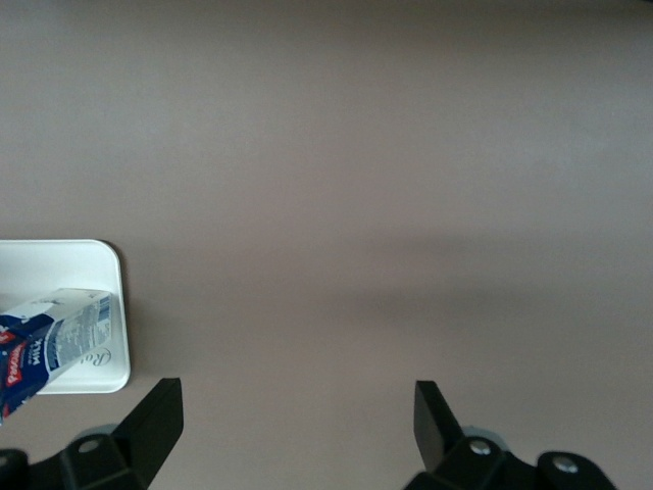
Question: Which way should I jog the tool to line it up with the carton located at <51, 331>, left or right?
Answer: left

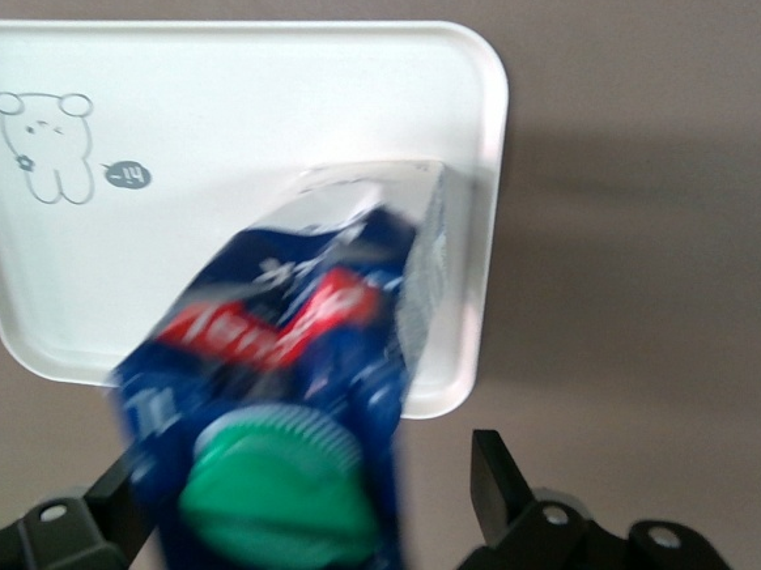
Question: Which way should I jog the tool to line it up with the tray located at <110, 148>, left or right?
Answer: left

